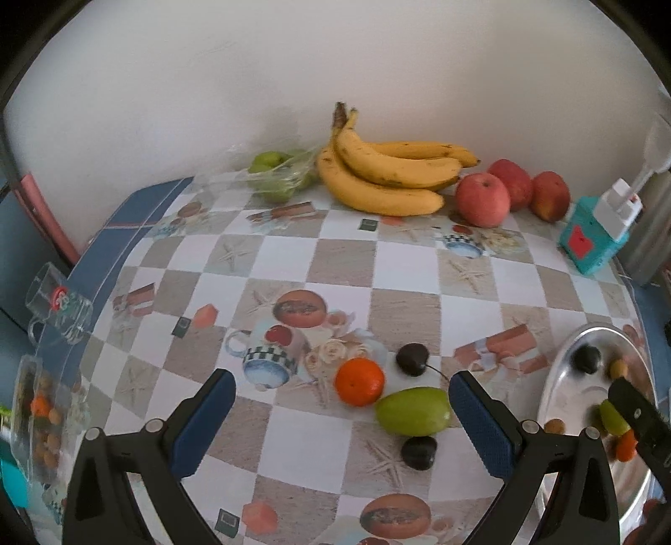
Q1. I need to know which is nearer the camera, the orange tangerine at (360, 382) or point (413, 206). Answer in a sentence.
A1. Looking at the orange tangerine at (360, 382) and point (413, 206), the camera sits closer to the orange tangerine at (360, 382).

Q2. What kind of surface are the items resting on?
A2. A table with a checkered, printed tablecloth

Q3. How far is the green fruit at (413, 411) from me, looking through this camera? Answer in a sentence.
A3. Seen from the camera, the green fruit at (413, 411) lies at a depth of 15.5cm.

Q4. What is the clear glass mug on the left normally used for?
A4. It is used for holding drinks.

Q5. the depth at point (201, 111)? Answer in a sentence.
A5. The estimated depth of point (201, 111) from the camera is 33.8cm.

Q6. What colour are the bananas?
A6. Yellow

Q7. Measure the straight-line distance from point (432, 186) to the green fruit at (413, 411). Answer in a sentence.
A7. In the real scene, point (432, 186) and the green fruit at (413, 411) are separated by 25.6cm, point to point.

